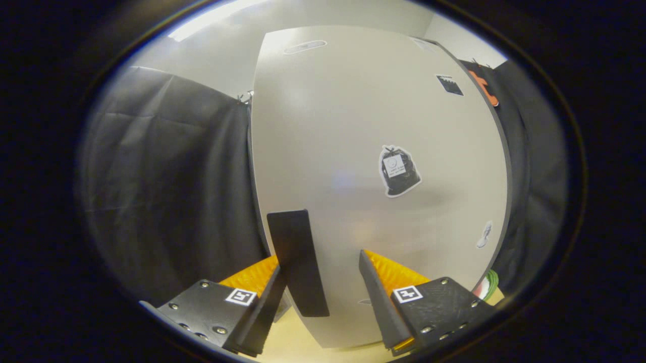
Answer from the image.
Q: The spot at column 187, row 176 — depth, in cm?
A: 49.2 cm
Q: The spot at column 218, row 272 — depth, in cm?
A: 51.1 cm
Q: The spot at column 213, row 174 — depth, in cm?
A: 61.4 cm
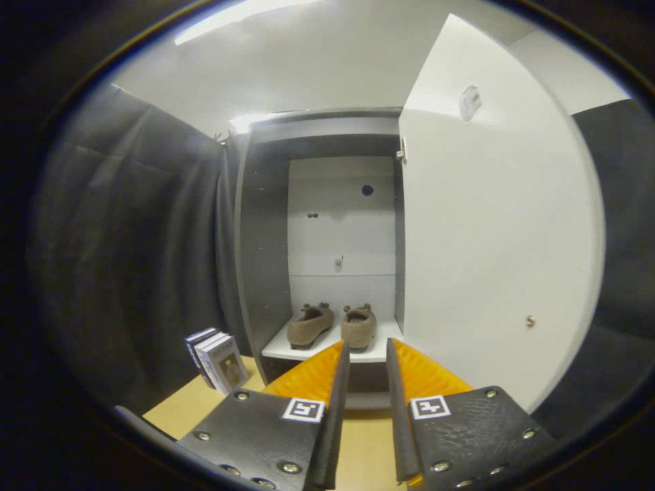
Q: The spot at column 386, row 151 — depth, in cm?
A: 54.4 cm
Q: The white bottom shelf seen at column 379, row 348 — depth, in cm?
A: 44.8 cm
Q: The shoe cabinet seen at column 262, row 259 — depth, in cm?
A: 52.6 cm
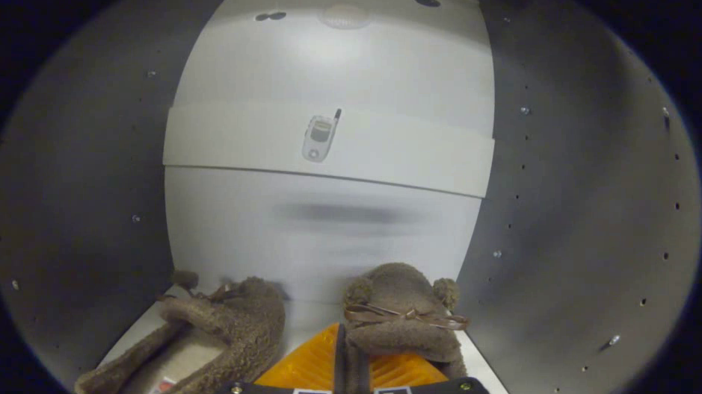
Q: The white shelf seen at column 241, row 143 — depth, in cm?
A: 20.8 cm
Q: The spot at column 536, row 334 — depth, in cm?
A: 10.9 cm
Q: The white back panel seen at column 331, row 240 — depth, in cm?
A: 23.1 cm
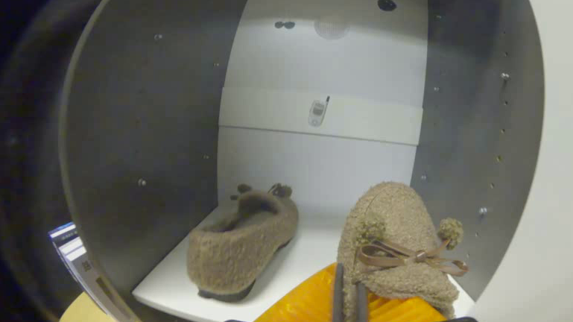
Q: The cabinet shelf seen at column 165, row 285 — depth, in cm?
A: 18.4 cm
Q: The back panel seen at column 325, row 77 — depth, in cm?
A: 37.6 cm
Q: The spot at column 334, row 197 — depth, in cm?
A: 40.8 cm
